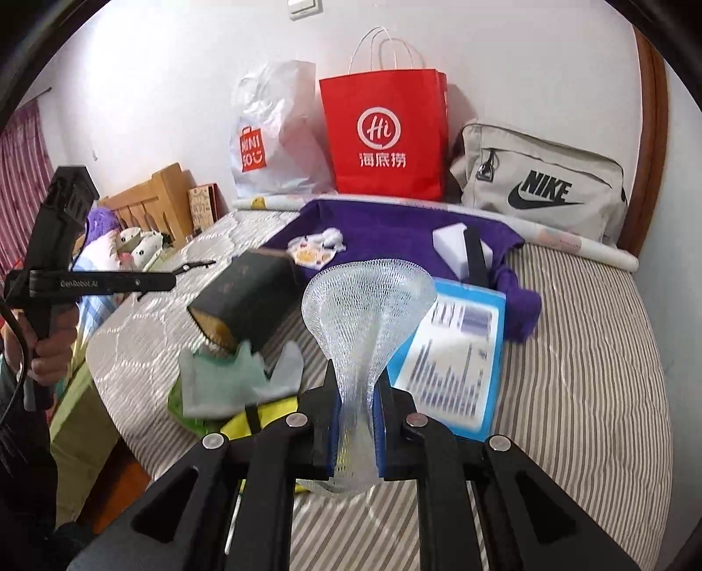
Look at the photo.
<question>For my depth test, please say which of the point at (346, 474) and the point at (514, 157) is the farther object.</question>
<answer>the point at (514, 157)</answer>
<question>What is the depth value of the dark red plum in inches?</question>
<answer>I can't see the dark red plum here.</answer>
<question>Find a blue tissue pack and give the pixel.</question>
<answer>(456, 352)</answer>
